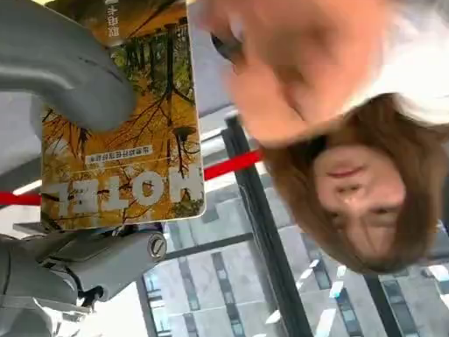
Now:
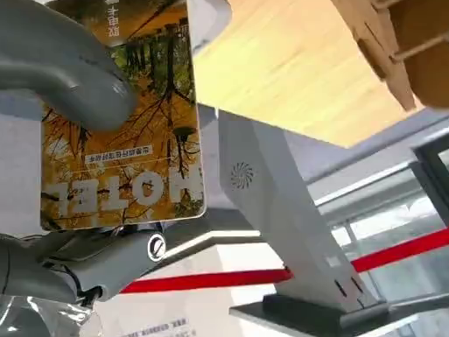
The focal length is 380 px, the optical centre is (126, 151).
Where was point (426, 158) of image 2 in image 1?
[233, 126]
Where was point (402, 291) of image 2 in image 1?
[202, 235]
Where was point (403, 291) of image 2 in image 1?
[202, 234]
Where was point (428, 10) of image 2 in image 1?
out of view
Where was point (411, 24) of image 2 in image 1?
out of view
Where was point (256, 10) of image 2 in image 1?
out of view
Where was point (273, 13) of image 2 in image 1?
out of view
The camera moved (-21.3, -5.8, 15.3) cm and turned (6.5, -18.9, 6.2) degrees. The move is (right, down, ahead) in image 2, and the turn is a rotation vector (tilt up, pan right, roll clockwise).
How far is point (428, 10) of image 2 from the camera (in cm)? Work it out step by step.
In image 1: out of view, so can't triangulate
Depth by eye ~ 14.3 cm
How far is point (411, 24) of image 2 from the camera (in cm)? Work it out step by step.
In image 1: out of view, so can't triangulate
Depth by eye ~ 14.4 cm
